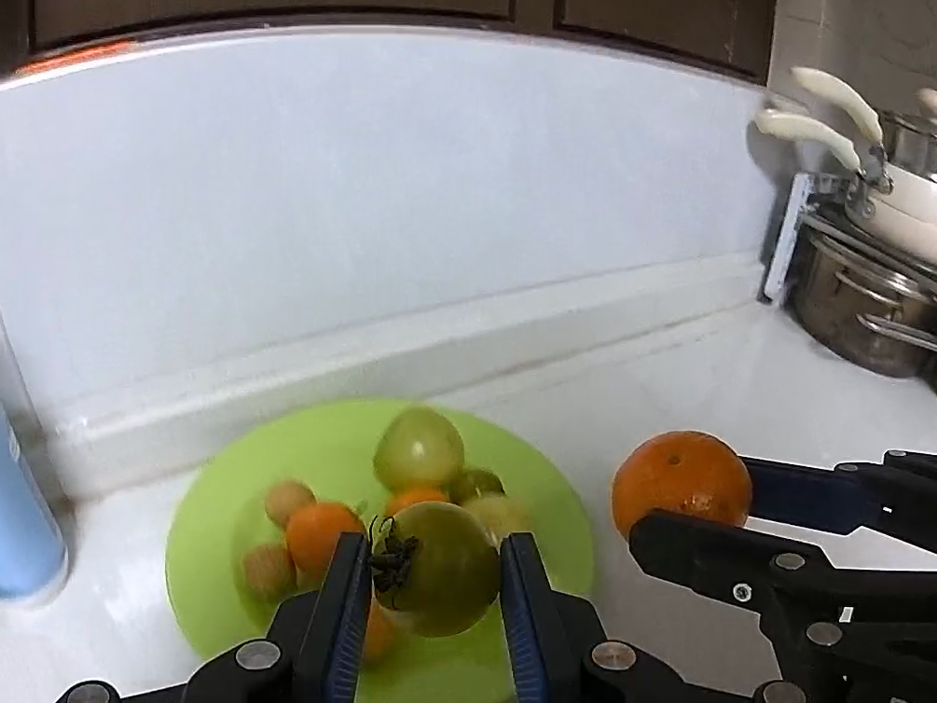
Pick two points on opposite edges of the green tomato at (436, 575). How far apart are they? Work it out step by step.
Physical size ≈ 2.8 cm
Edge pixels: (436, 503), (436, 636)
Size in the image = 636 - 503 = 133 px
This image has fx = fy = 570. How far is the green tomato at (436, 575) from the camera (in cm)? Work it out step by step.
Depth = focal length × physical size / size in the image = 570 × 2.8 / 133 = 12.0 cm
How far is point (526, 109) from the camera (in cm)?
34.2
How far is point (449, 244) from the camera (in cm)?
37.4
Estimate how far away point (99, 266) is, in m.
0.26
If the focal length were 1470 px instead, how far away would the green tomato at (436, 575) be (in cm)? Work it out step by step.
Depth = focal length × physical size / size in the image = 1470 × 2.8 / 133 = 30.9 cm
